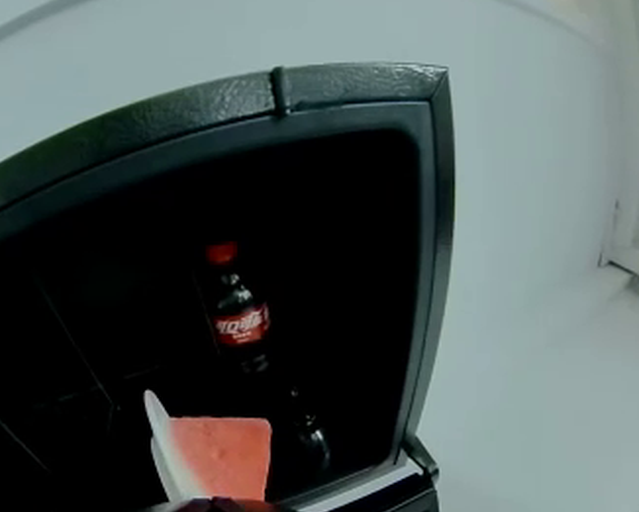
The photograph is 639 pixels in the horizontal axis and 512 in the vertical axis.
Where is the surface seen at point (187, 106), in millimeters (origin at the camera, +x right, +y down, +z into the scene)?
(-49, -64, 114)

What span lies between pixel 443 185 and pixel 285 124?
103 millimetres

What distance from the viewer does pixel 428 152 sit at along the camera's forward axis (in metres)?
0.18

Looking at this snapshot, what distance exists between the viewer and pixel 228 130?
12.5 centimetres

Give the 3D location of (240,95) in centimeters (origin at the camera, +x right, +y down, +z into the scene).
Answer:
(-2.9, -6.9, 12.3)

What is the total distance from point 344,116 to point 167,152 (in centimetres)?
8.2

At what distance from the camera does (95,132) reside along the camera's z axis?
3.92 inches

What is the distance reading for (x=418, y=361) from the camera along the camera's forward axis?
0.744 ft

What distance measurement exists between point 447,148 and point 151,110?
0.513ft

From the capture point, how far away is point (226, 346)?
0.26m

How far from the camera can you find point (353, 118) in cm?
15.0

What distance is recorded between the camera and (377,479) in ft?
0.93

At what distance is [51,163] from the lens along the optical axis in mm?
92

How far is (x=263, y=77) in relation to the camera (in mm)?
126

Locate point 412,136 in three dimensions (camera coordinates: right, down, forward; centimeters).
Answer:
(5.1, -6.4, 16.9)
